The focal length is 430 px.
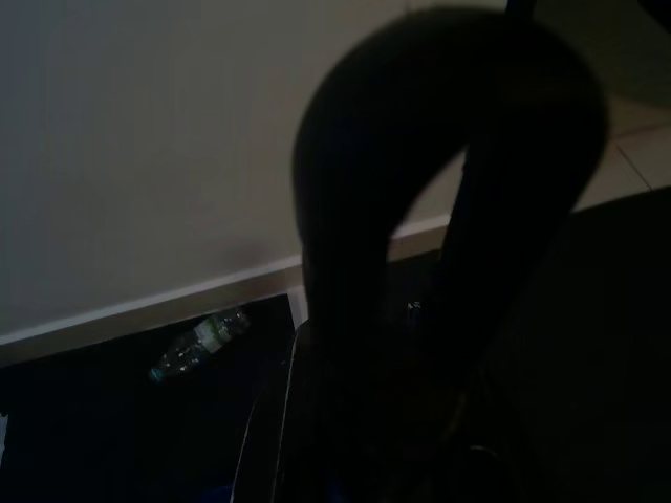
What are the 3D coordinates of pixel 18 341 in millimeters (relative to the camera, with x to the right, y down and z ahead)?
(-586, 175, 780)

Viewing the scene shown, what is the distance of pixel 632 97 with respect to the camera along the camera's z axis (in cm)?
89.3

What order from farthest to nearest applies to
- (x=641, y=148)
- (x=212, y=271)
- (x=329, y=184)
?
1. (x=641, y=148)
2. (x=212, y=271)
3. (x=329, y=184)

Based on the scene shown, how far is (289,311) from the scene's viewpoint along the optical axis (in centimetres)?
81.4

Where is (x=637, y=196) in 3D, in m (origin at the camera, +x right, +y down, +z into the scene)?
(0.599, -0.099, 0.841)

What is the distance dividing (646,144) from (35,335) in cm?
126.5

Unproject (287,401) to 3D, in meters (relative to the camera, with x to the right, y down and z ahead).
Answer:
(-0.008, 0.027, 0.073)

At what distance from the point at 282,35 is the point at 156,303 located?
0.538 m

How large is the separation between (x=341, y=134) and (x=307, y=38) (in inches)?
16.14

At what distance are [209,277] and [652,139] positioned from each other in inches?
36.86

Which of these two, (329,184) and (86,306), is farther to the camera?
(86,306)

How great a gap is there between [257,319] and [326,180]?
2.539 ft

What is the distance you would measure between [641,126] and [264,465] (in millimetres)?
1113

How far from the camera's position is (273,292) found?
0.819m

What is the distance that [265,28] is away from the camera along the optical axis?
1.360 feet

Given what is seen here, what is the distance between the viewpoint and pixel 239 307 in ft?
2.700

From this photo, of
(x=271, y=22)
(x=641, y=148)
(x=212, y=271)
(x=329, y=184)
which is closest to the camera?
(x=329, y=184)

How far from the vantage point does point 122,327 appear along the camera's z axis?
80.6 centimetres

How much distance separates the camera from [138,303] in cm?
75.9

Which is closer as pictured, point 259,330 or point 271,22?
point 271,22

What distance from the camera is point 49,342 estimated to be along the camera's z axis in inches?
31.31

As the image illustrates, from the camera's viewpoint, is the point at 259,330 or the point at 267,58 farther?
the point at 259,330

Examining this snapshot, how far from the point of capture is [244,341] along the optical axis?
2.589 feet
